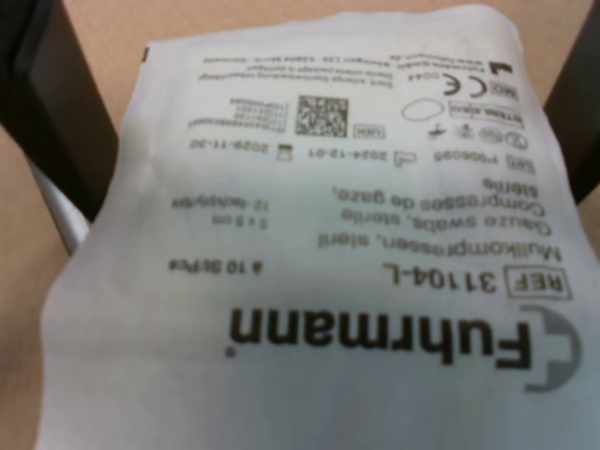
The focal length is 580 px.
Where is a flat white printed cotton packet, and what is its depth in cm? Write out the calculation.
Pixel: (318, 262)
Endpoints: (92, 227), (581, 227)
Span in pixels = 581 - 92 = 489 px
Real span ≈ 6.8 cm
Depth = focal length * real span / span in pixels = 580 * 6.8 / 489 = 8.1 cm
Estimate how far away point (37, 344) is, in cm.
9.7
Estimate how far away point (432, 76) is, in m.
0.097
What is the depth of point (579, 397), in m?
0.067
